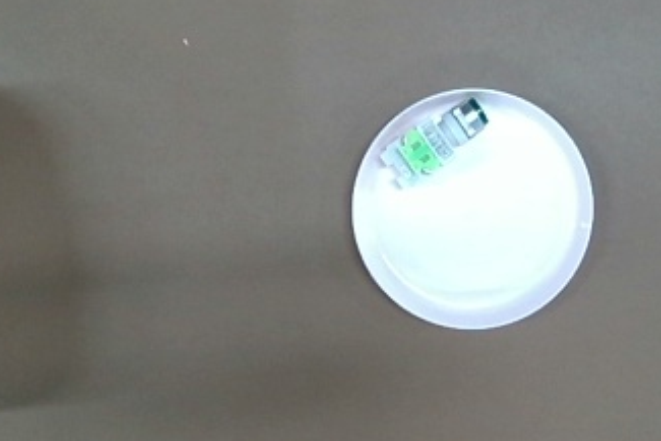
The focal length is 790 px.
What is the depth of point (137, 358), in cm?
63.7
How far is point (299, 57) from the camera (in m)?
0.606
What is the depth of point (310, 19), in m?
0.602
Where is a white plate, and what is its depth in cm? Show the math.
Location: (474, 246)
Edge pixels: (352, 209), (592, 209)
Span in the image = 592 - 352 = 240 px
Real span ≈ 18.6 cm
Distance = focal length * real span / span in the image = 790 * 18.6 / 240 = 61.2 cm
